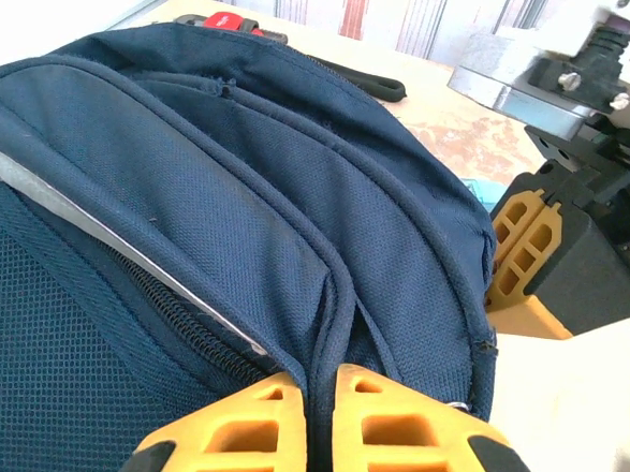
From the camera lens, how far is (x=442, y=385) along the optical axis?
0.320 ft

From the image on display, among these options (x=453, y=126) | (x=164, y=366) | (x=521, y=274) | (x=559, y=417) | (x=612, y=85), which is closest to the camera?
(x=164, y=366)

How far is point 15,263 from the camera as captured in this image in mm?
117

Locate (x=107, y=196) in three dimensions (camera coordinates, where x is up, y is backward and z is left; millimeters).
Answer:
(9, -100, 50)

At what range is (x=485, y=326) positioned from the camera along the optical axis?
104 mm

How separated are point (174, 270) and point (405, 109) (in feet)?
1.366

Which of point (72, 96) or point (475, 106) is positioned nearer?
point (72, 96)

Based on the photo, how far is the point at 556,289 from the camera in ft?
0.546

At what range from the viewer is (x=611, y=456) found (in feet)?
0.806

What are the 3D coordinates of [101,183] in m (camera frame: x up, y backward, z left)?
(0.013, -0.106, 0.054)

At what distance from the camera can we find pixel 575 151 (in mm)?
176

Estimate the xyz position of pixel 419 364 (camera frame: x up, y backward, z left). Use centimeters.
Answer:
(-3.0, -9.7, -2.4)

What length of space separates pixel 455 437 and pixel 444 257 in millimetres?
51

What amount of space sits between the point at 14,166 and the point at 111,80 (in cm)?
3.6

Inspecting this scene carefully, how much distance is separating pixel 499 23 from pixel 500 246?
0.478 metres

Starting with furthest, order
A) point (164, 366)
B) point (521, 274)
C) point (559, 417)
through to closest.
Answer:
point (559, 417) > point (521, 274) > point (164, 366)

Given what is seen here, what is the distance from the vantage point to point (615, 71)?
0.130 m

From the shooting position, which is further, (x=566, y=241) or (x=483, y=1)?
(x=483, y=1)

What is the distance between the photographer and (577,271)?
6.41 inches

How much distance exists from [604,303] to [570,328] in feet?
0.056

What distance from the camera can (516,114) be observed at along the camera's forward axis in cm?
13.7

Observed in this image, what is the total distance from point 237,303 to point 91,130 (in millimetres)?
67

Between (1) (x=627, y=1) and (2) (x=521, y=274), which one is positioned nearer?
(1) (x=627, y=1)
